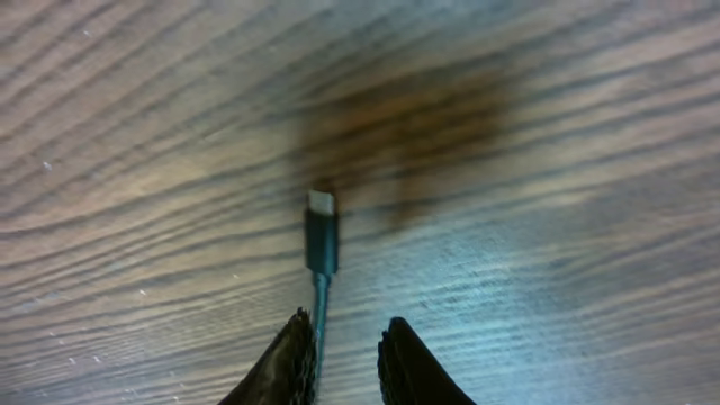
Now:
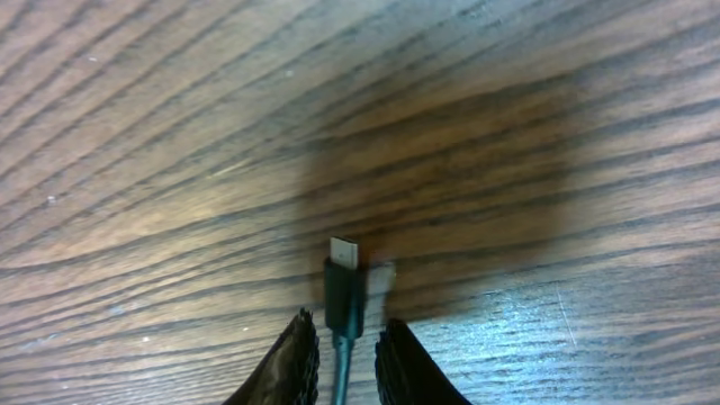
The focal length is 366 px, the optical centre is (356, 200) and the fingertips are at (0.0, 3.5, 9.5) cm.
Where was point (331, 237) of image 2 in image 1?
[309, 190]
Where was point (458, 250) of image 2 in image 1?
[415, 198]
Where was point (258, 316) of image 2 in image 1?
[247, 264]
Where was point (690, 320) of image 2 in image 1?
[590, 247]
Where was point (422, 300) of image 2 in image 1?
[386, 242]
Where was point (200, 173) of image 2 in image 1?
[193, 138]
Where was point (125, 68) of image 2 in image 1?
[119, 42]
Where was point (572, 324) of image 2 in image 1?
[504, 256]
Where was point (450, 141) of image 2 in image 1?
[407, 107]
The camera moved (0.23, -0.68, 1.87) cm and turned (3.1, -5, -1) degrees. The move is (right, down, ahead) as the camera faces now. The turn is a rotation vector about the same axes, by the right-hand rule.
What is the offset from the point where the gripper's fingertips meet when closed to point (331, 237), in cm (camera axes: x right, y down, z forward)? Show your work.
In image 1: (309, 190)
Lens distortion: small
Corrected for the turn = (309, 190) rotated by (-3.1, 5, 1) degrees = (341, 209)
Shift in y = 209 − 237 = -28 px
Pixels from centre = 209 − 200 = 9 px
Depth = (focal length × move down − pixels from centre × move ahead) / shift = (366 × (-0.68) − 9 × 1.87) / (-28) = (-248.88 − 16.83) / (-28) = -265.71 / (-28) = 9.5 cm
Right of the camera = (x − centre x) × depth / focal length = (331 − 356) × 9.5 / 366 = -0.6 cm
Down from the camera = (y − centre y) × depth / focal length = (237 − 200) × 9.5 / 366 = 1.0 cm
From the fingertips = (right, down, depth) − fingertips = (-0.6, 1.0, 9.5) − (0.0, 3.5, 9.5) = (-0.6, -2.5, 0.0) cm
Between the fingers? no
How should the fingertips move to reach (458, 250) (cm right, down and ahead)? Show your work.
In image 1: (415, 198)
Lens distortion: small
Corrected for the turn = (415, 198) rotated by (-3.1, 5, 1) degrees = (448, 219)
Shift in y = 219 − 250 = -31 px
Pixels from centre = 219 − 200 = 19 px
Depth = (focal length × move down − pixels from centre × move ahead) / shift = (366 × (-0.68) − 19 × 1.87) / (-31) = (-248.88 − 35.53) / (-31) = -284.41 / (-31) = 9.2 cm
Right of the camera = (x − centre x) × depth / focal length = (458 − 356) × 9.2 / 366 = 2.6 cm
Down from the camera = (y − centre y) × depth / focal length = (250 − 200) × 9.2 / 366 = 1.3 cm
From the fingertips = (right, down, depth) − fingertips = (2.6, 1.3, 9.2) − (0.0, 3.5, 9.5) = (2.6, -2.2, -0.3) cm
Between the fingers? no
